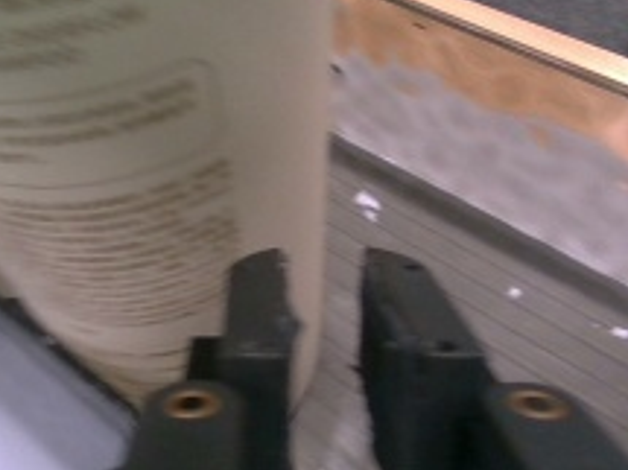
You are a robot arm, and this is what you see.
pixel (384, 243) distance to camera (cm) = 24.4
camera proximity pixel (16, 418) vs pixel (576, 24) = pixel (16, 418)
farther from camera (pixel (322, 456) vs pixel (603, 293)) = pixel (603, 293)
pixel (410, 65) depth value (cm) = 22.6
